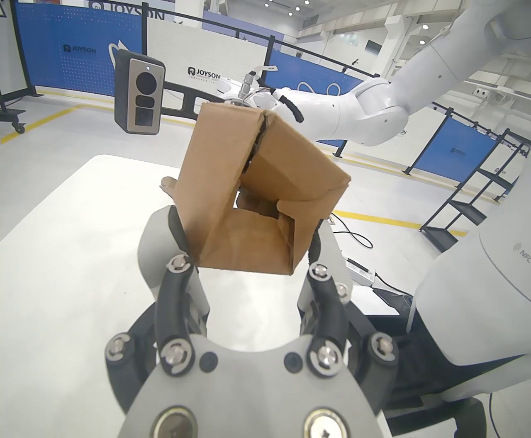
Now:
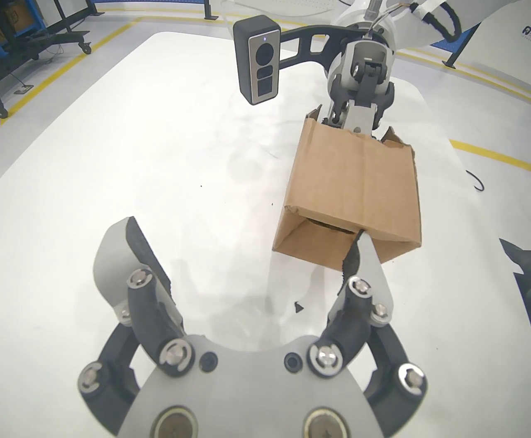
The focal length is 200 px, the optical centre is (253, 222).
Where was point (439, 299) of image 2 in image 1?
hidden
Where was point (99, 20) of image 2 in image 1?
[37, 102]
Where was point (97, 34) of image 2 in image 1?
[33, 115]
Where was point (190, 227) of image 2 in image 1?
[114, 327]
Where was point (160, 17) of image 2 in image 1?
[101, 107]
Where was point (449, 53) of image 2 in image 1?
[336, 147]
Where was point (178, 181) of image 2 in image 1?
[107, 290]
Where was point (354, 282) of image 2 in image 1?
on the gripper
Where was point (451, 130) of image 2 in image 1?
[342, 203]
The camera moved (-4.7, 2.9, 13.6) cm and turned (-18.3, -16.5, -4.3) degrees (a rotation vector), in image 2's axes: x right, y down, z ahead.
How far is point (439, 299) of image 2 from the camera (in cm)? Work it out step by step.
In image 1: hidden, so can't triangulate
Depth ≈ 17.9 cm
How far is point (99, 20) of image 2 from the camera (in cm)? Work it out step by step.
In image 1: (37, 102)
Lens distortion: too large to triangulate
Depth ≈ 207.2 cm
